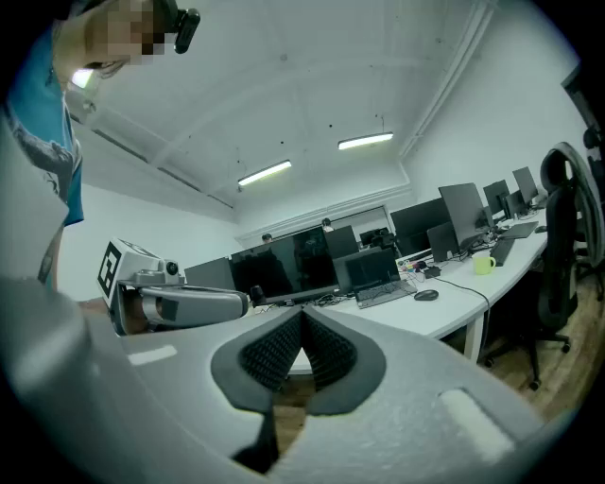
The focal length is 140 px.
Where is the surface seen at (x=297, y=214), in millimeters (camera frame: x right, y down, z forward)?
(-119, -613, 3634)

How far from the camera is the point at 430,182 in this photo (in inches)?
98.65

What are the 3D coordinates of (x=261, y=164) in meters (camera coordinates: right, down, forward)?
(-0.949, -1.710, 3.071)

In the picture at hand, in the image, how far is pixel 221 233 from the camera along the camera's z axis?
10.922 ft

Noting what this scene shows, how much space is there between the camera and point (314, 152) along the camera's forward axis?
9.977 ft

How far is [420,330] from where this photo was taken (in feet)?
1.05

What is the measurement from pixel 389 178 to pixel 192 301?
427.1 centimetres

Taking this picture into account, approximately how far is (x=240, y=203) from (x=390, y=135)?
161.67 inches

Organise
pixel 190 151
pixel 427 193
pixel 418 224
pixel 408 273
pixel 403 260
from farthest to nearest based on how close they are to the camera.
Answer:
pixel 427 193, pixel 190 151, pixel 403 260, pixel 418 224, pixel 408 273

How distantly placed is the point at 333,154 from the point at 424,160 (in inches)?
86.30

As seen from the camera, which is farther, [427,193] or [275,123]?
[427,193]

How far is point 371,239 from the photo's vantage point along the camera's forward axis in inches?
117.63

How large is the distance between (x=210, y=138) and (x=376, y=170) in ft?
12.60

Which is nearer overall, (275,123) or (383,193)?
(275,123)

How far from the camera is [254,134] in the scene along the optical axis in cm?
227.1

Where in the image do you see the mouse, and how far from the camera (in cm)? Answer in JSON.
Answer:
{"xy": [425, 296], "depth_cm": 46.0}

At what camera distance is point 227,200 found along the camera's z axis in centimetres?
382.7

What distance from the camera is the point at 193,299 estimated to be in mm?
98
